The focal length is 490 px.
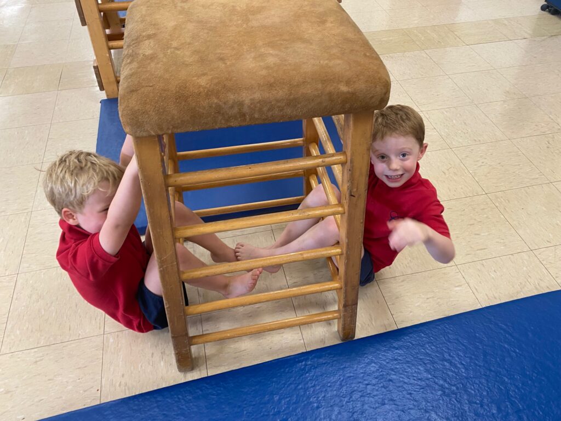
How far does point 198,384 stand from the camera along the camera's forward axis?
1248mm

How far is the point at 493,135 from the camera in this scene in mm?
2111

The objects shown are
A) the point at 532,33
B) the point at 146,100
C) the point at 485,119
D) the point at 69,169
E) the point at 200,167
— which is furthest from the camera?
the point at 532,33

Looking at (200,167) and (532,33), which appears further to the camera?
(532,33)

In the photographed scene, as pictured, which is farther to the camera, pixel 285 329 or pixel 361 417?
pixel 285 329

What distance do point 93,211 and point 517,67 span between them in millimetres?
2341

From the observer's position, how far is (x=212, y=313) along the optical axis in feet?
4.80

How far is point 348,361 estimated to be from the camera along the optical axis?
1.30 meters

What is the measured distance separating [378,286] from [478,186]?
650 mm

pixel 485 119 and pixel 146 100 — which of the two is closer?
pixel 146 100

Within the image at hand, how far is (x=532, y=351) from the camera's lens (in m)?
1.29

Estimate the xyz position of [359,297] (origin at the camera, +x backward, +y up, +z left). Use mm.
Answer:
(-1496, -265, -240)

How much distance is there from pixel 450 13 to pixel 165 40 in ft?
8.89

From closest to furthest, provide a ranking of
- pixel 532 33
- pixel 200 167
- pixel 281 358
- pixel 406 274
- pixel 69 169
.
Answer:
pixel 69 169 → pixel 281 358 → pixel 406 274 → pixel 200 167 → pixel 532 33

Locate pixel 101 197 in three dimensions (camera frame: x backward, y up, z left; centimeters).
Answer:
(-110, 3, 40)

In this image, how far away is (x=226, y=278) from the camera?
4.62 feet

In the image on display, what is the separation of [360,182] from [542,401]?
0.72 meters

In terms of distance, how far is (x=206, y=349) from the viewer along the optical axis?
4.52 ft

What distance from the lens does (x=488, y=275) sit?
1.55 metres

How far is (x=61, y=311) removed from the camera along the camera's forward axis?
1.47m

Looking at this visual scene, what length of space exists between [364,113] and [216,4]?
444 millimetres

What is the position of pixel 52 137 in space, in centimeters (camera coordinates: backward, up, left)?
(-216, 32, 100)

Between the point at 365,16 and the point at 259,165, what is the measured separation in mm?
2545
